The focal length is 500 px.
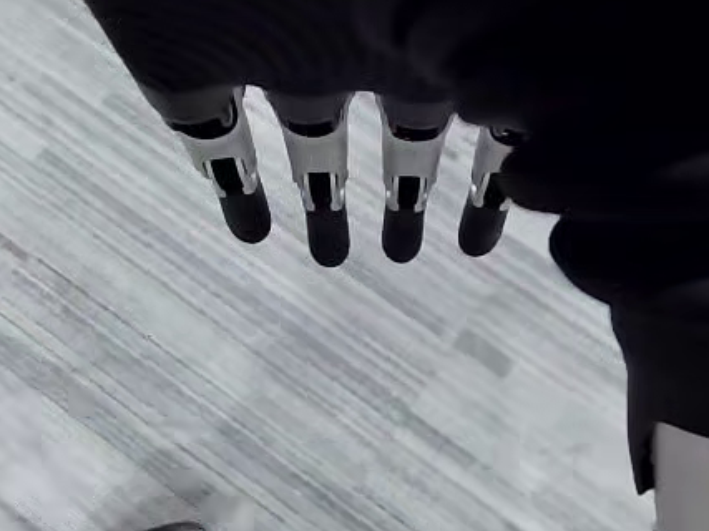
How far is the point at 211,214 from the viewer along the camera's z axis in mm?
645

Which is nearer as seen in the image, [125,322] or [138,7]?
[138,7]

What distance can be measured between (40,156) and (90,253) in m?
0.143

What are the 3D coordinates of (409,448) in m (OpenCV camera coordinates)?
(0.058, 0.199, 0.522)

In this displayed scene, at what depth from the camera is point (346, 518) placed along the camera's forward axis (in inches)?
19.73

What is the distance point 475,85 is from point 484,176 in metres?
0.087

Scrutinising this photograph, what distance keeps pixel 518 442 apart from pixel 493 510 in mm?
77

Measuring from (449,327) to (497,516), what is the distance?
8.45 inches

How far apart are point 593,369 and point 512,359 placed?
0.097 meters

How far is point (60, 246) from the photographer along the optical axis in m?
0.630

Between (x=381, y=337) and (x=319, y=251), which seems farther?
(x=381, y=337)

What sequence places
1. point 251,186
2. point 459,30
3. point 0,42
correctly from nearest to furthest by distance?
point 459,30 → point 251,186 → point 0,42

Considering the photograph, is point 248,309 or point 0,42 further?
point 0,42

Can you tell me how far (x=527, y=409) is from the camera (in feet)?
1.740

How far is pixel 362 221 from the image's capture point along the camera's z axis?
0.636 m

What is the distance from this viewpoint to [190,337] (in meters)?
0.583

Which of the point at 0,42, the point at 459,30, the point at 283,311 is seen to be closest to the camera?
the point at 459,30

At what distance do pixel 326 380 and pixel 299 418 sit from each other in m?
0.050

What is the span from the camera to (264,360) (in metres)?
0.569

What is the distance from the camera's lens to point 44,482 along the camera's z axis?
52.9cm

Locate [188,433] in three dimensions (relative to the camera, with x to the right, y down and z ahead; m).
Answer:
(-0.174, 0.179, 0.543)

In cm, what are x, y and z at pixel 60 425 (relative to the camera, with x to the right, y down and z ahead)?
(-30.0, 16.8, 55.0)

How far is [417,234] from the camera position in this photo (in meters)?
0.200
